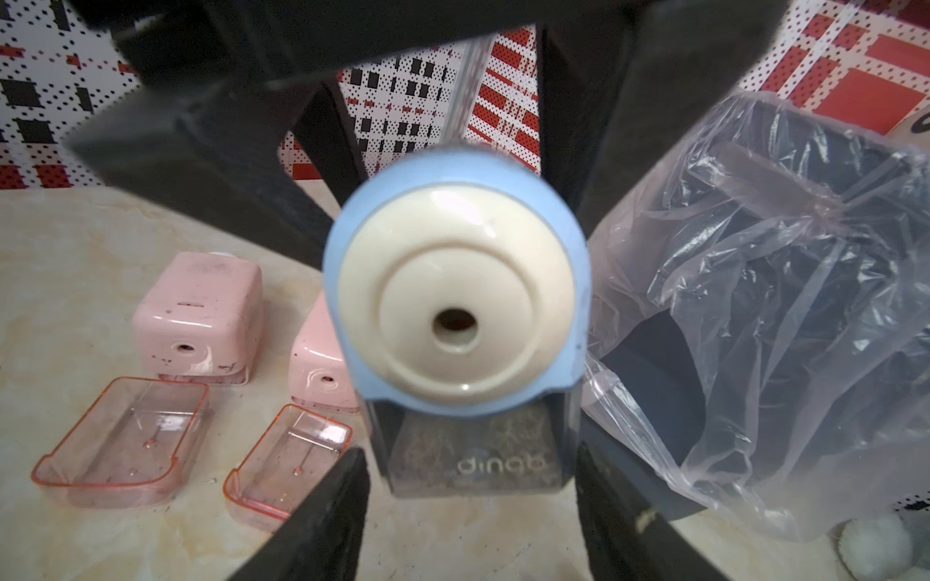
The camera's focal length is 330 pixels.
If I want the fingers aimed exactly at the tray seen at (476, 463), how do I shift them without going forward (centimeters)?
Right by 0.2 centimeters; up by 1.2 centimeters

Which way and how far, on each of its three axes, should the hand travel to reach the sharpener seen at (455, 313) (centimeters)?
Left by 0.3 centimeters; up by 5.5 centimeters; back by 0.8 centimeters

From where this photo was taken, how far away is the tray seen at (476, 463) (centimeters)?
8.4 centimeters

